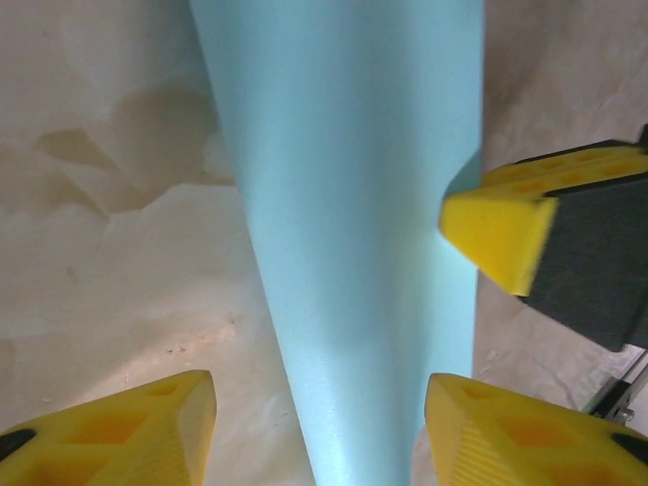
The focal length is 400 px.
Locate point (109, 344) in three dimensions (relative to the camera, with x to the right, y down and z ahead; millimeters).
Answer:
(-52, 25, 99)

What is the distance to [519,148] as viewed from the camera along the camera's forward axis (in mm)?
200

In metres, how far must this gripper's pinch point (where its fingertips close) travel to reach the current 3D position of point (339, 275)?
0.038

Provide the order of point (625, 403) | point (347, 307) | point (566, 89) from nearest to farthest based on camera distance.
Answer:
point (347, 307) → point (566, 89) → point (625, 403)

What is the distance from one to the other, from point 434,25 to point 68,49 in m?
0.098

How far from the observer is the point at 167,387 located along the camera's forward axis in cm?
8.3

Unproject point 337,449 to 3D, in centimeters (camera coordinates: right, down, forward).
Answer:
(0.7, 7.3, 14.3)

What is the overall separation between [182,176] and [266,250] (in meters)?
0.032

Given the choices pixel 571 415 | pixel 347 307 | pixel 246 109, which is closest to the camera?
pixel 571 415

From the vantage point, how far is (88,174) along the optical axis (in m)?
0.089

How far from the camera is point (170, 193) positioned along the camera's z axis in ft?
0.331

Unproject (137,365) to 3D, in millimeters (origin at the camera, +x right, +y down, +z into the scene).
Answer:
(-48, 31, 105)

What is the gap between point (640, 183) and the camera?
0.105 metres

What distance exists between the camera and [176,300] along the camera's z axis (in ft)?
0.353

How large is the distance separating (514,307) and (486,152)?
0.101 meters

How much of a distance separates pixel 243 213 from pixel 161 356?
4.5 centimetres

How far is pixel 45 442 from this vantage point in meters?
0.062

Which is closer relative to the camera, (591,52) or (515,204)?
(515,204)

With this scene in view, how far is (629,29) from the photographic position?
0.824ft

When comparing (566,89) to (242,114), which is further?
(566,89)

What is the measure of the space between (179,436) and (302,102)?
0.268 feet

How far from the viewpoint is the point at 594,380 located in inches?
14.33

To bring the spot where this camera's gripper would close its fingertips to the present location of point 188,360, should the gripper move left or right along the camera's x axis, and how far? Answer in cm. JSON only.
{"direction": "left", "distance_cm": 3.7}

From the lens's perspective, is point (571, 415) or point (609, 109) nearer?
point (571, 415)

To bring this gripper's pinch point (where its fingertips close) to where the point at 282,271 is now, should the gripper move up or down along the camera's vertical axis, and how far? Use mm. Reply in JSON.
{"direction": "up", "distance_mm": 27}

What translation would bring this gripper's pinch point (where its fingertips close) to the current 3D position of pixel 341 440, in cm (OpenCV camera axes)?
(0.8, 3.5, 4.7)
